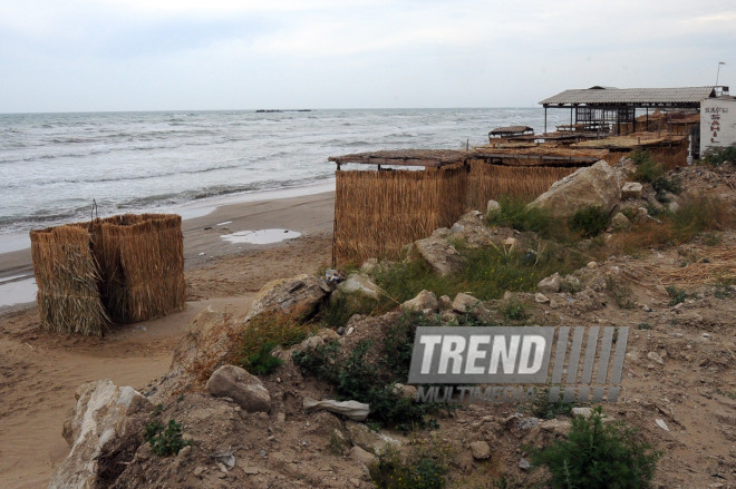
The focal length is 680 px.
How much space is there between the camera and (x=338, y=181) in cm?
917

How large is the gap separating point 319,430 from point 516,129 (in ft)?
68.9

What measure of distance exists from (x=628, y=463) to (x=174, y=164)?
28.8 metres

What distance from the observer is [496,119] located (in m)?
76.8

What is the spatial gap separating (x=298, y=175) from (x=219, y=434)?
2397 cm

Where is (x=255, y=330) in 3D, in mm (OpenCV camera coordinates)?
(-800, 613, 4879)

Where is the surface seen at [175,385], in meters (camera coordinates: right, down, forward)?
(-1.31, 0.97, 4.66)

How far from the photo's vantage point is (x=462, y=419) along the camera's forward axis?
450 centimetres

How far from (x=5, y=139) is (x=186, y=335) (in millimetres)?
42675

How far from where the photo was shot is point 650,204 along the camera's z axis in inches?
391

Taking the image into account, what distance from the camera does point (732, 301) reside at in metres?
6.62

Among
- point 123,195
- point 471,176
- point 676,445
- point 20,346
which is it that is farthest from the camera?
point 123,195

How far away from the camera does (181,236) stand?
343 inches

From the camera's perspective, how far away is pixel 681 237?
8859mm

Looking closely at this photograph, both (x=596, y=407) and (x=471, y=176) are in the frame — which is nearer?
(x=596, y=407)

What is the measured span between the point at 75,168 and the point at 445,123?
4854 centimetres

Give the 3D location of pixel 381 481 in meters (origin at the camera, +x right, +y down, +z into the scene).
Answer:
(0.08, 1.31, 3.78)

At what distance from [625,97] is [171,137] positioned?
34059mm

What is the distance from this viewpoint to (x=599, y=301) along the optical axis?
6.62 meters

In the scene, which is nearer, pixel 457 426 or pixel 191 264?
pixel 457 426

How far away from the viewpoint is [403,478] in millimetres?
3766

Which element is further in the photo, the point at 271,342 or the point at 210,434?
the point at 271,342

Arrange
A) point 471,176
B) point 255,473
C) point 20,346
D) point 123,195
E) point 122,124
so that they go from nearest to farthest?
point 255,473
point 20,346
point 471,176
point 123,195
point 122,124
